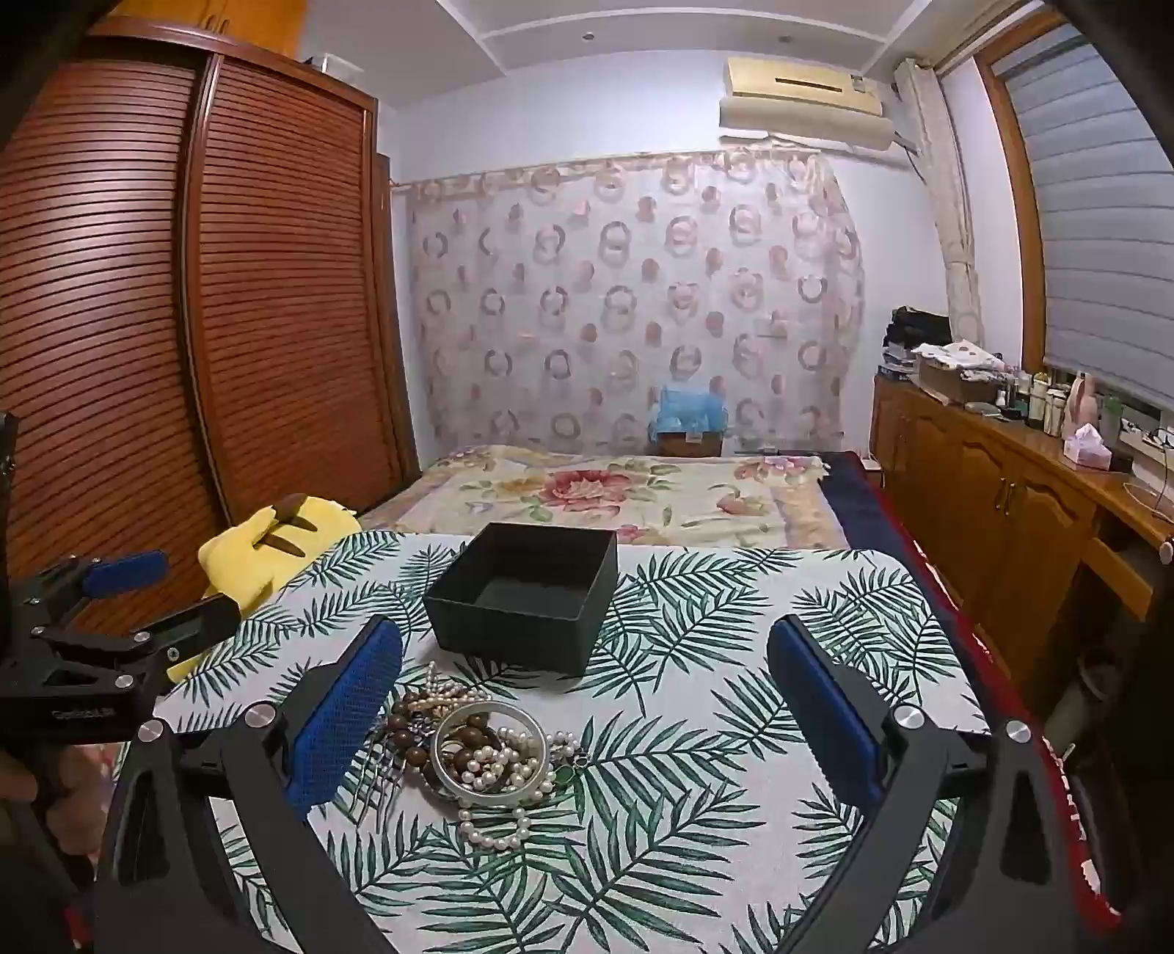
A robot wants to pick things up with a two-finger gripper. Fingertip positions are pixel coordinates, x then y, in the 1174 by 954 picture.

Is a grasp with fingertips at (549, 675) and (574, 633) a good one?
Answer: No

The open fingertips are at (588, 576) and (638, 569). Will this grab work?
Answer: Yes

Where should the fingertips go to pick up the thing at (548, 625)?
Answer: [[577, 597], [628, 602]]

